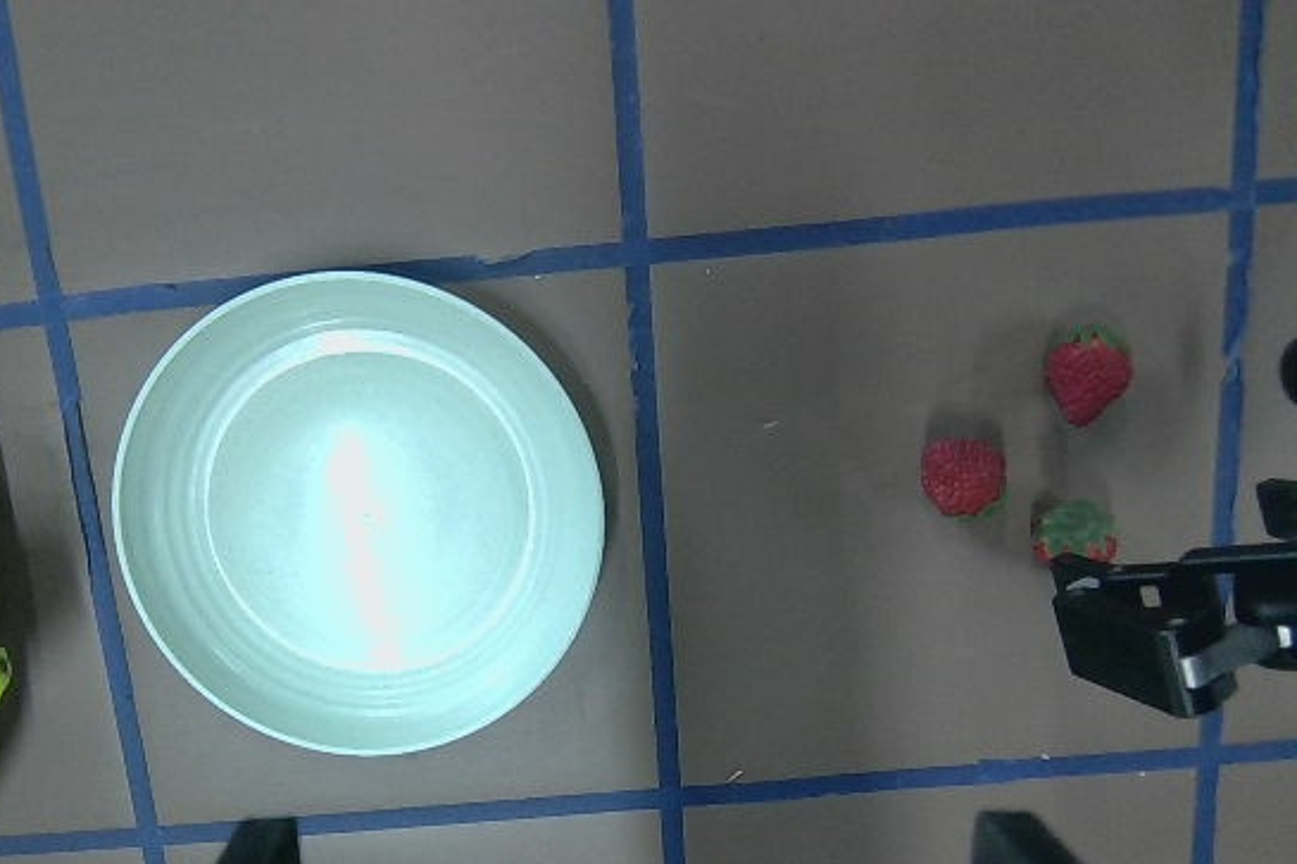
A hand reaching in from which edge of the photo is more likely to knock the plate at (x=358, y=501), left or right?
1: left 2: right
1

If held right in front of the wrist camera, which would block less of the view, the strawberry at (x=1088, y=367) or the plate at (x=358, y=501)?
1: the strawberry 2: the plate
1

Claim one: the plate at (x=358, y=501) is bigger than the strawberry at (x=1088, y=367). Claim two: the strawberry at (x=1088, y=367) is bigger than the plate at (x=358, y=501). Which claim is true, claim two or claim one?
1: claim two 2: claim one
2

